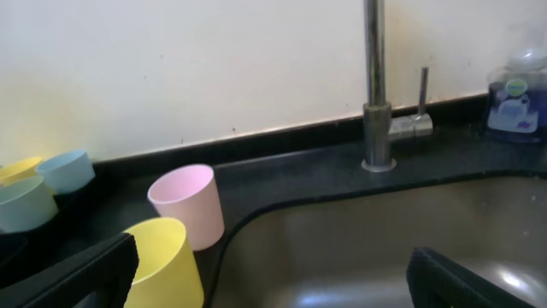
Q: fingertip offset to the yellow cup near (166, 287) in gripper frame in cm?
Move the gripper 8.0 cm to the left, 10.6 cm down and 6.4 cm forward.
